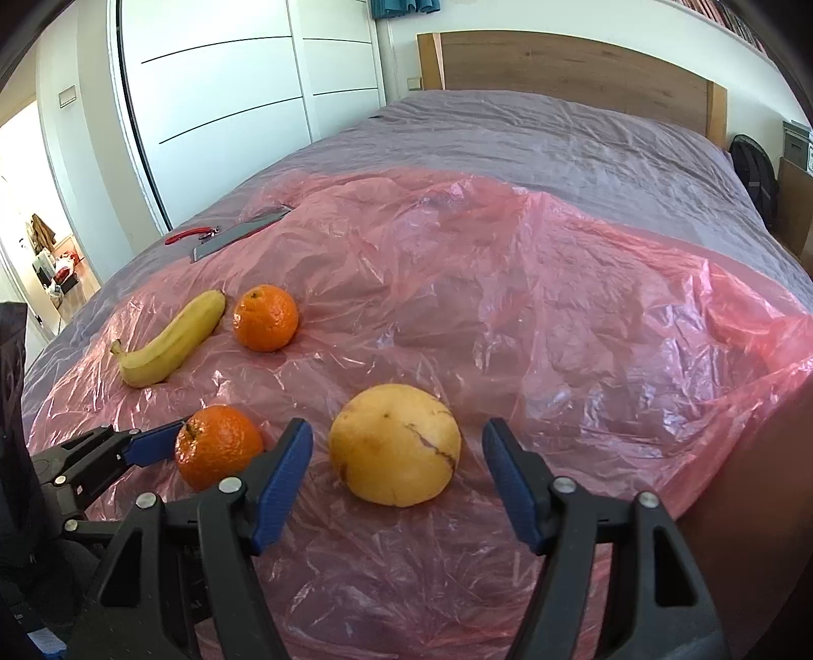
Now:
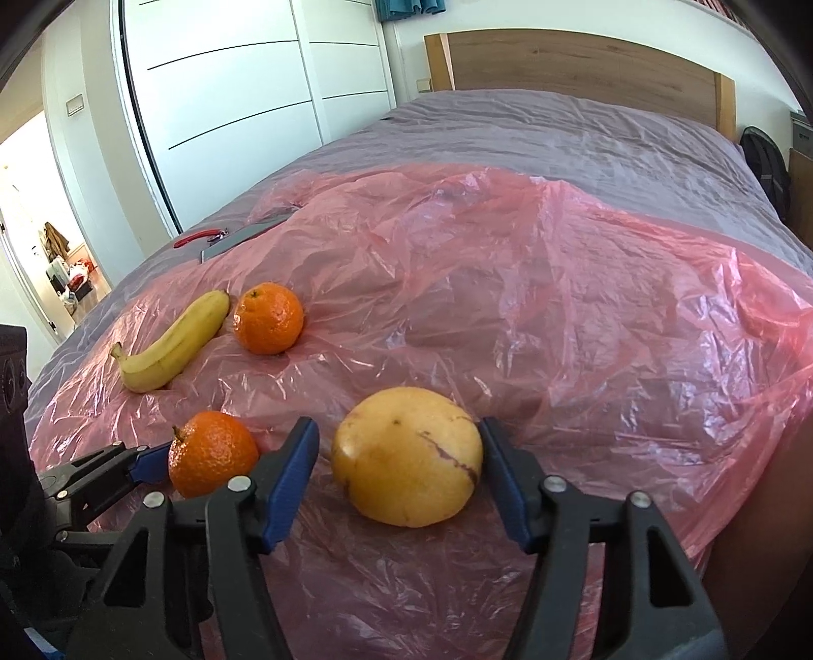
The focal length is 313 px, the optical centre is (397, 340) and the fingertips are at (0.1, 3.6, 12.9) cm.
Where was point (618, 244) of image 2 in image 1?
[593, 254]
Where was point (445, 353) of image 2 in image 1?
[429, 353]
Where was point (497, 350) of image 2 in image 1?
[476, 350]
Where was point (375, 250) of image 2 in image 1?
[365, 256]
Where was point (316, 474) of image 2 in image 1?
[315, 461]
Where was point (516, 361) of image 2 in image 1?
[492, 360]
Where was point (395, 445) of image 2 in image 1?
[385, 435]
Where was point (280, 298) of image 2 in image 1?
[278, 300]
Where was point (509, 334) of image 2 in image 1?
[487, 336]
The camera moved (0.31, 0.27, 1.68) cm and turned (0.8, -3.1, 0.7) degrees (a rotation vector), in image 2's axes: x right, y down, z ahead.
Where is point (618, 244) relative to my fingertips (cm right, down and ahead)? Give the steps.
In image 1: (593, 254)
Lens distortion: too large to triangulate
Depth: about 16.9 cm
Right of the camera: about 15.3 cm
Down from the camera: about -6.6 cm
From the fingertips = (right, down, depth) - fingertips = (15.3, -6.6, 16.9) - (0.1, 3.6, 12.9) = (15.2, -10.2, 4.0) cm
Between the fingers? no
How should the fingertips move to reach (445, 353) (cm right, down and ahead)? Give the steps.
In image 1: (429, 353)
Lens distortion: small
With the camera's turn undone = (429, 353) rotated by (-0.8, 3.1, -0.7) degrees = (446, 357)
Disparity in y = 357 - 353 = 4 px, too small to triangulate
Depth: about 13.7 cm
Right of the camera = (x - centre x) * depth / focal length = (445 - 397) * 13.7 / 313 = 2.1 cm
Down from the camera = (y - centre y) * depth / focal length = (353 - 340) * 13.7 / 313 = 0.6 cm
From the fingertips = (right, down, depth) - fingertips = (2.1, 0.6, 13.7) - (0.1, 3.6, 12.9) = (2.0, -3.0, 0.8) cm
Between the fingers? no
